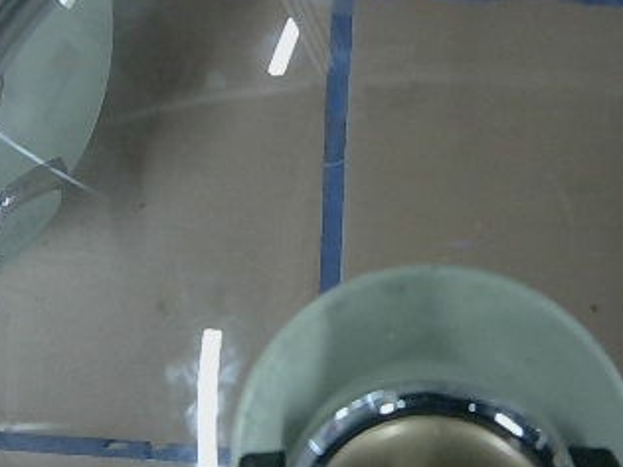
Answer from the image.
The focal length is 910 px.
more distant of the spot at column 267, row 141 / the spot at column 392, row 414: the spot at column 267, row 141
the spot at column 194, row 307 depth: 41.9 centimetres
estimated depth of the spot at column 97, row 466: 41.3 centimetres
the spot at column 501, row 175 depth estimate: 42.5 centimetres
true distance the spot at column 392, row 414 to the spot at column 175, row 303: 28.7 centimetres
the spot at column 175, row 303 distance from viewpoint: 41.6 centimetres
